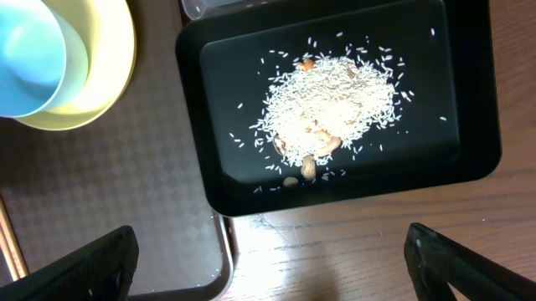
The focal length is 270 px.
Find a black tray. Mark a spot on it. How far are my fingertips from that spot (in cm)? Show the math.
Where the fingertips would meet: pixel (265, 249), depth ≈ 9.5 cm
Black tray: pixel (445, 153), depth ≈ 27.8 cm
Ahead = object depth - fingertip depth = 27.8 - 9.5 = 18.3 cm
Right of the fingertips ≈ 18.6 cm
Down from the fingertips ≈ -3.1 cm
Straight-line distance = √(ahead² + right² + down²) = √(18.3² + 18.6² + (-3.1)²) = 26.3 cm
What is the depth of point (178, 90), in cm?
29.2
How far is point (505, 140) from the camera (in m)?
0.272
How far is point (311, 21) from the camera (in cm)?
27.0
